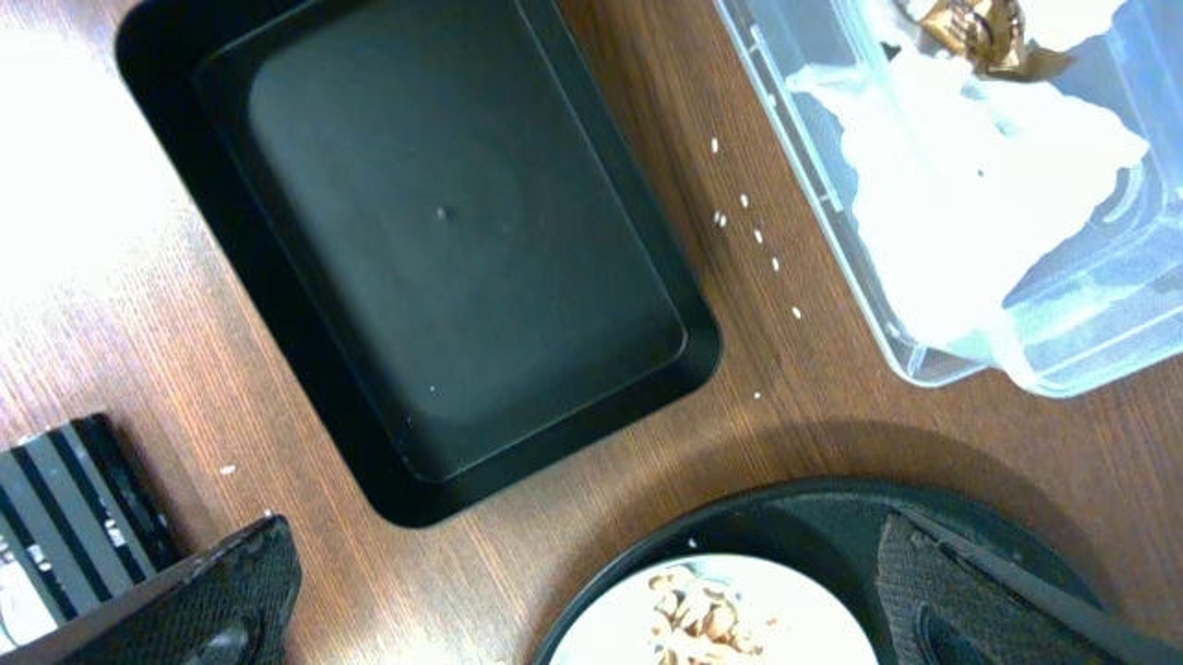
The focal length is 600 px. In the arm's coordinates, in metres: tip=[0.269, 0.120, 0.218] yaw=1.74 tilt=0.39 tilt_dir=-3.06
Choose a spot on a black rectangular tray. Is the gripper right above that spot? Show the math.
Black rectangular tray: at (389, 132)
Where the gripper would land: (574, 368)
Offset right in the image ≈ -0.097 m
Offset up in the image ≈ 0.122 m
Image right, in the arm's axes = (cos(yaw), sin(yaw)) = (cos(1.74), sin(1.74)) = (-0.168, 0.986)
Image up, in the arm's axes = (-sin(yaw), cos(yaw)) = (-0.986, -0.168)
Move = offset right * image right + offset up * image up = -0.097 * (-0.168, 0.986) + 0.122 * (-0.986, -0.168) = (-0.104, -0.116) m
Goal = tip + move = (0.269, 0.120) + (-0.104, -0.116) = (0.165, 0.004) m
Length of the move = sqrt((-0.104)^2 + (-0.116)^2) = 0.156 m
Lined up (within 0.02 m)? 0.156 >= 0.02, so no
